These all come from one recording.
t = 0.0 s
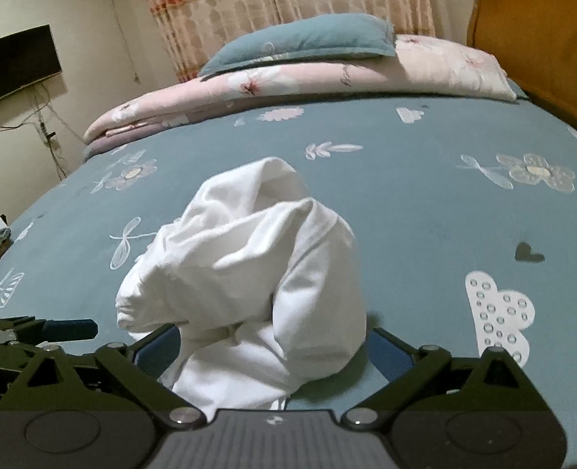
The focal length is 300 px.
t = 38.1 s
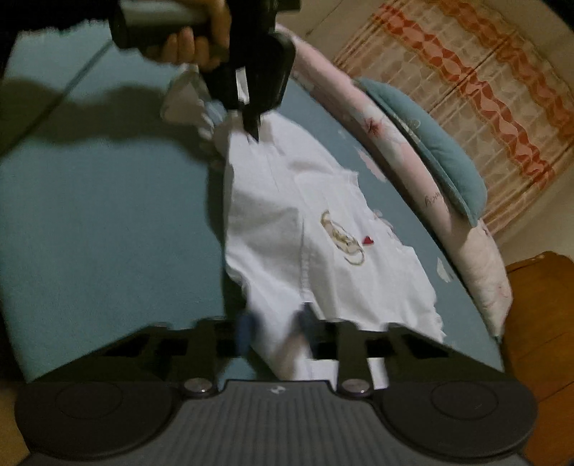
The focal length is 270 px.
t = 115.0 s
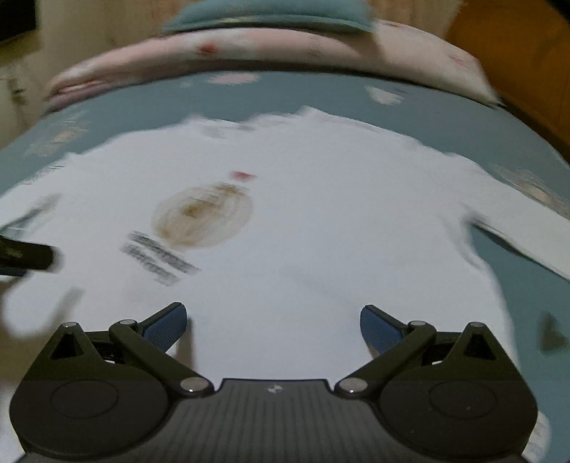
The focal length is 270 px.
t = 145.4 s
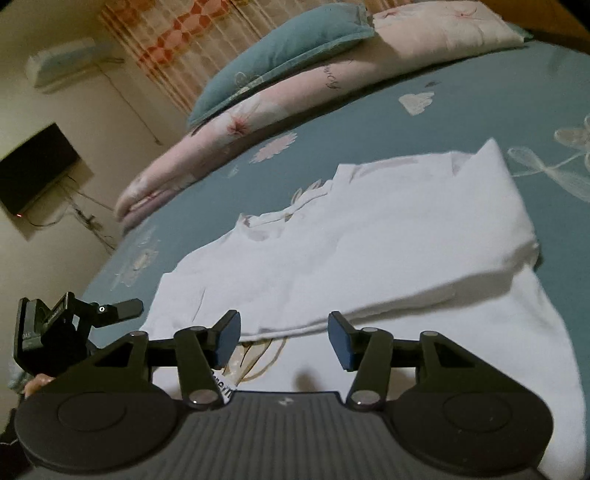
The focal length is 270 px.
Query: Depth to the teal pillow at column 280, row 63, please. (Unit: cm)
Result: Approx. 63.4 cm
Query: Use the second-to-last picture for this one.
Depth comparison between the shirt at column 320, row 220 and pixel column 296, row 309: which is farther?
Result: The shirt at column 320, row 220
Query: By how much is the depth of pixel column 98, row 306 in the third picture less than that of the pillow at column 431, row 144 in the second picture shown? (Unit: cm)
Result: 64.0 cm
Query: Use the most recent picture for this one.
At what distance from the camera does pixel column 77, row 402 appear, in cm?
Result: Approx. 4.3 cm
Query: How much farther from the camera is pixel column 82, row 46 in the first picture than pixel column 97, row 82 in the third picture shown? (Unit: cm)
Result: 79.5 cm
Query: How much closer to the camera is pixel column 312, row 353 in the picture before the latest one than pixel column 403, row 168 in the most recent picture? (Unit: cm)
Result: 15.0 cm
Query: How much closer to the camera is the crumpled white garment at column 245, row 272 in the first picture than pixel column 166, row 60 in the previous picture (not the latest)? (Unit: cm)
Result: 51.8 cm
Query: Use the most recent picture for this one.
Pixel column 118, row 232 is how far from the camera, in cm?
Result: Approx. 179.5 cm
